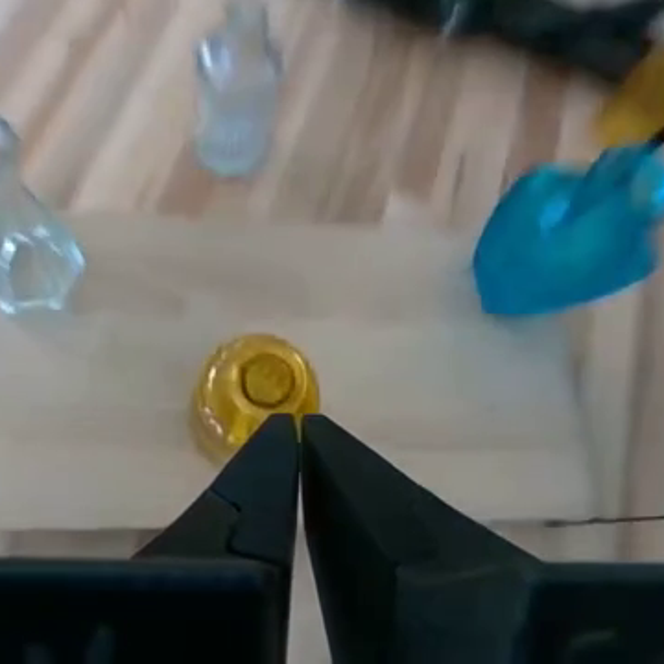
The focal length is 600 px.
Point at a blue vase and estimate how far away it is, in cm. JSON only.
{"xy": [567, 242], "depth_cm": 32.9}
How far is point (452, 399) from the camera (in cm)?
38.5
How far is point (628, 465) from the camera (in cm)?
43.6
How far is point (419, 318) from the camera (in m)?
0.402
